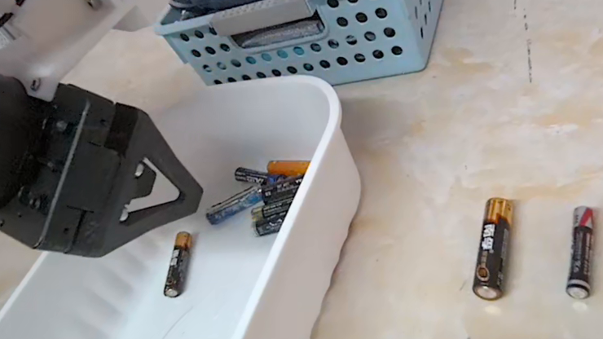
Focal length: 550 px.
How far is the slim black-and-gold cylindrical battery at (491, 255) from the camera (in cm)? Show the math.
Real size ≈ 5.1 cm
Edge pixels: (486, 299), (499, 198)
Apparent size = √((499 − 486)² + (299 − 198)²) = 102 px
Depth = focal length × real size ÷ apparent size = 550 × 5.1 ÷ 102 = 27.5 cm
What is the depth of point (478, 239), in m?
0.29
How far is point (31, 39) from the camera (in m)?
0.25
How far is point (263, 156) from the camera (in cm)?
39.2
